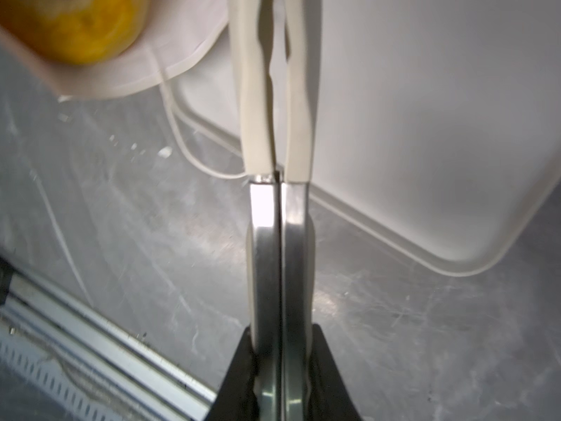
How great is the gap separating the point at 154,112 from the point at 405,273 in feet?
0.886

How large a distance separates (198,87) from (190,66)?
1.7 centimetres

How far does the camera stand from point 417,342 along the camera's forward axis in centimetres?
20.9

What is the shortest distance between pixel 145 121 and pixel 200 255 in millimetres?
136

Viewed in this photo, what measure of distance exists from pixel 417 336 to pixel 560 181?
15.5 cm

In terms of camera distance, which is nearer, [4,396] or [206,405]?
[206,405]

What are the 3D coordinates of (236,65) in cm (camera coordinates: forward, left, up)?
(6.3, 1.2, 3.7)

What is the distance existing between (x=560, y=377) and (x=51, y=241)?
50.3cm

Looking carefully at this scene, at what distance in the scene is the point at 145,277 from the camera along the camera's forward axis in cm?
25.5

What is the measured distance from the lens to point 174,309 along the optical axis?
0.253 metres

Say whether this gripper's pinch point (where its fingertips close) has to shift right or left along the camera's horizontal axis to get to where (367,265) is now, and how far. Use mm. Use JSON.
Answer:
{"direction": "right", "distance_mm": 77}

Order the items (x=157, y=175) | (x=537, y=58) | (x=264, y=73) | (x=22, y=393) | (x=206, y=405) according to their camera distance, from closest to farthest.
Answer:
(x=264, y=73)
(x=537, y=58)
(x=157, y=175)
(x=206, y=405)
(x=22, y=393)

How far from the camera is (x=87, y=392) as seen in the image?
28.2 centimetres

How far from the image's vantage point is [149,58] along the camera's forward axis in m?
0.196

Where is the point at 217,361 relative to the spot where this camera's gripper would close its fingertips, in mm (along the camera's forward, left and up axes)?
(154, 64, -99)

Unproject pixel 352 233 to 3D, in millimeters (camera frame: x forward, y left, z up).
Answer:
(208, -63, -19)

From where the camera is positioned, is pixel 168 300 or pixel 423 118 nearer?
pixel 423 118

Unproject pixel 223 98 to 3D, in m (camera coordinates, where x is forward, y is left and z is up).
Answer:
(0.211, 0.052, 0.096)

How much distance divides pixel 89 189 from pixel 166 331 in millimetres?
166

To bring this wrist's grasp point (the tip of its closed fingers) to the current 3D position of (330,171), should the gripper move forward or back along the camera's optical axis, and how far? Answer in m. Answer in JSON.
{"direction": "forward", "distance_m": 0.106}

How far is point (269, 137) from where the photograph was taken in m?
0.064

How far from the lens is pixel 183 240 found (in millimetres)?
241

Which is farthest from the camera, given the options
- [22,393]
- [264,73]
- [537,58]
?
[22,393]

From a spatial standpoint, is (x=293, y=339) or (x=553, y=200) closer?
(x=293, y=339)

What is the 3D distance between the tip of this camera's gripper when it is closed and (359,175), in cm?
14.4

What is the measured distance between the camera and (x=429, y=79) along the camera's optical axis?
179mm

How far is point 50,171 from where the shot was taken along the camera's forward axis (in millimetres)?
262
